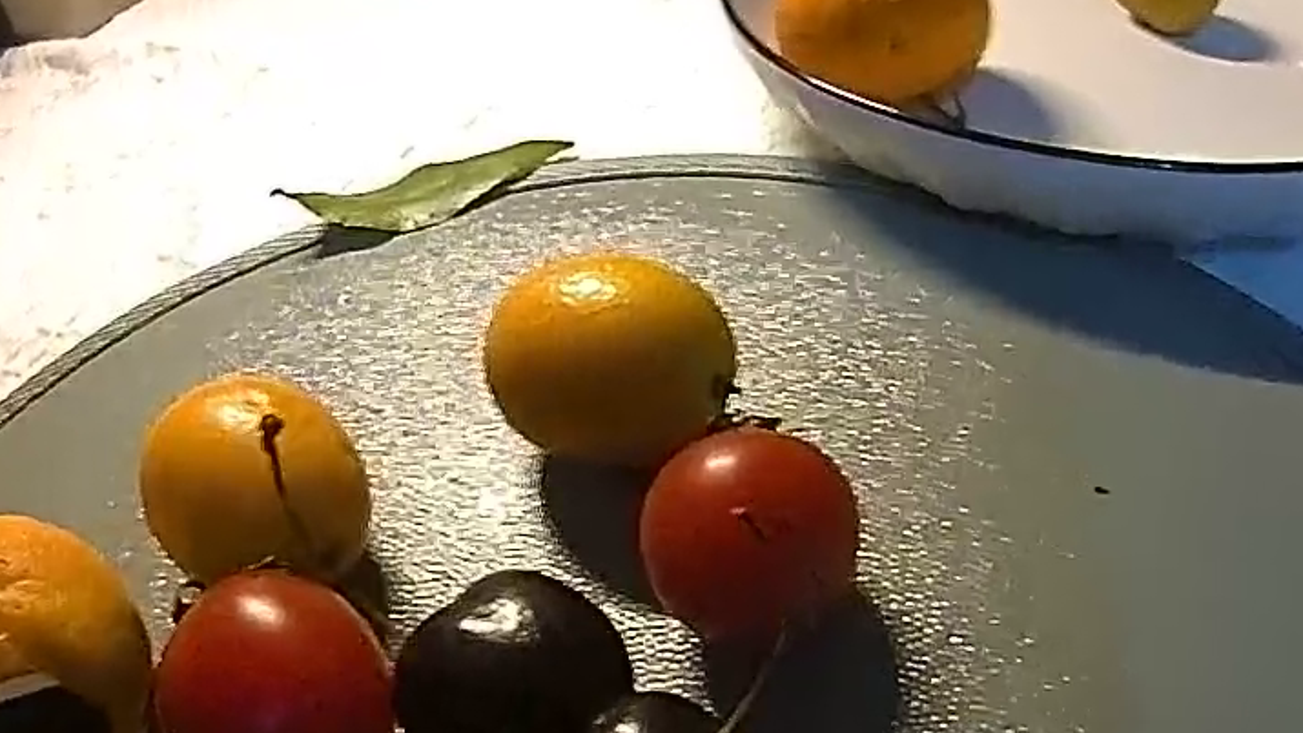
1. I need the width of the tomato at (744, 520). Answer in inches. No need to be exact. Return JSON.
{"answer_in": 1}
